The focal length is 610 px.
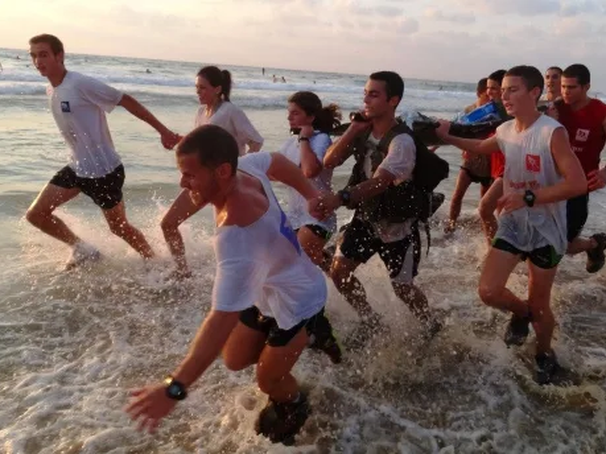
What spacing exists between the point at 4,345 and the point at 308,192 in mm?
2591

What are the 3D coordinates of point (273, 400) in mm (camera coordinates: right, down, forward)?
(-151, 909, 3202)

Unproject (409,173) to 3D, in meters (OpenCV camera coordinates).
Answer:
(0.68, -0.34, 3.83)

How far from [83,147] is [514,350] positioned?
3.99 metres

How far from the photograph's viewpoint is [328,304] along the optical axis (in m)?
5.16

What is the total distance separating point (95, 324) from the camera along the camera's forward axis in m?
4.76

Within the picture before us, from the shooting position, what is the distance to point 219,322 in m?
2.48

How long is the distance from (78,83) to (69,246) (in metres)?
1.64

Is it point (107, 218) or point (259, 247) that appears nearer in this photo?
point (259, 247)

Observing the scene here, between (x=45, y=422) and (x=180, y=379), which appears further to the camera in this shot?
(x=45, y=422)

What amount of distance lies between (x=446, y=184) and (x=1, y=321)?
8505mm

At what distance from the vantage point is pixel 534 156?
147 inches

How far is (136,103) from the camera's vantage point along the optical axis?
5672 millimetres

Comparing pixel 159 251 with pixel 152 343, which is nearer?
pixel 152 343

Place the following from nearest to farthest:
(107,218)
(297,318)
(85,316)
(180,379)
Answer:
1. (180,379)
2. (297,318)
3. (85,316)
4. (107,218)

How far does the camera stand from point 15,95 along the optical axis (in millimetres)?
21346

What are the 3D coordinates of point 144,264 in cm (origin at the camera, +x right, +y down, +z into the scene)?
(-156, 37, 607)

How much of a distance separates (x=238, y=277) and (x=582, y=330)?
363cm

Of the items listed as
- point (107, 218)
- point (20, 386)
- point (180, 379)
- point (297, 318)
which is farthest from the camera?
point (107, 218)

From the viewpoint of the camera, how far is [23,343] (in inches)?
174

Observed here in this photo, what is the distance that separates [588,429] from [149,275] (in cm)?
392

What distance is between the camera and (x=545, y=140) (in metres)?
3.65

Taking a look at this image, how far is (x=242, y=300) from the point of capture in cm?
252
